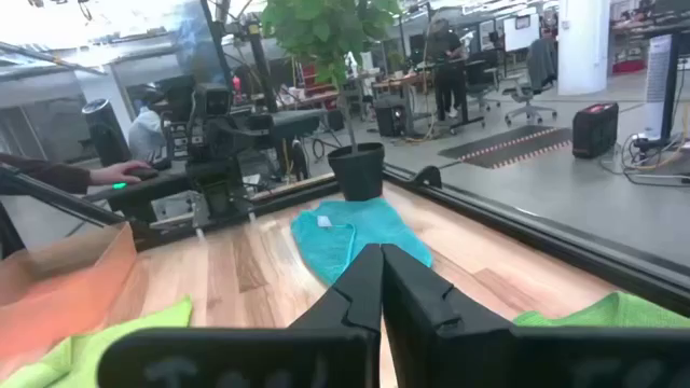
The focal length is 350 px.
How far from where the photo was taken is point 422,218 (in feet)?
1.900

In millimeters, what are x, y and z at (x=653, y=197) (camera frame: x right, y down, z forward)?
(2030, 9, 2295)

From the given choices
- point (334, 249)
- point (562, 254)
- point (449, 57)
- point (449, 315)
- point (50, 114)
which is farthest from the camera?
point (449, 57)

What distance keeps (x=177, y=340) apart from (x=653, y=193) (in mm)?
3132

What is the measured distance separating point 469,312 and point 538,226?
442 millimetres

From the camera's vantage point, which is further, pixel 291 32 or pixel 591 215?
pixel 591 215

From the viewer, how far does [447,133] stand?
5.055 metres

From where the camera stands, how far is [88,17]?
12.096 feet

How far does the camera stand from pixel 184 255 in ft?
2.028

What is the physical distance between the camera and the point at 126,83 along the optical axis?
3.942 m

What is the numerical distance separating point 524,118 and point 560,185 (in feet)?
8.141

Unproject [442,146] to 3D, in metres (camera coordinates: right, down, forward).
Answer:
(1.221, -0.647, 4.493)

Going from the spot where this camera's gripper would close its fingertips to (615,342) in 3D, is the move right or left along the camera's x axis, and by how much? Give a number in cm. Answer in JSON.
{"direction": "right", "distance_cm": 1.6}

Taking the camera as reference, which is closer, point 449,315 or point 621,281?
point 449,315

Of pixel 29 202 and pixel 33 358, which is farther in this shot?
pixel 29 202

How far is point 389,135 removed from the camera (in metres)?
5.408

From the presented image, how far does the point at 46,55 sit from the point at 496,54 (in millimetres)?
5418

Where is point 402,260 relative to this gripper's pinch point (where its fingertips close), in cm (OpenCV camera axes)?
(0.4, -0.2, -1.8)

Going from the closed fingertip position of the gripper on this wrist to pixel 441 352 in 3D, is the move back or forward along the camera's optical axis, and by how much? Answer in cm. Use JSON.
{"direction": "back", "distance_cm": 5.3}

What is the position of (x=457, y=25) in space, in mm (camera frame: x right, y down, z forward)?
(1478, -2296, 4666)

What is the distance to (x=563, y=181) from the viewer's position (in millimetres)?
2812

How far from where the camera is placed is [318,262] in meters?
0.498

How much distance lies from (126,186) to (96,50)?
154.28 inches

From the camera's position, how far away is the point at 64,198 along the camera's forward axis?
0.637 meters

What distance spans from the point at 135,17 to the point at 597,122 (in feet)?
15.553

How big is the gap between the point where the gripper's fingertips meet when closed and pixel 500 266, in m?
0.354

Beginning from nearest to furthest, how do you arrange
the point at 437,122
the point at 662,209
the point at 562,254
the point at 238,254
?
the point at 562,254, the point at 238,254, the point at 662,209, the point at 437,122
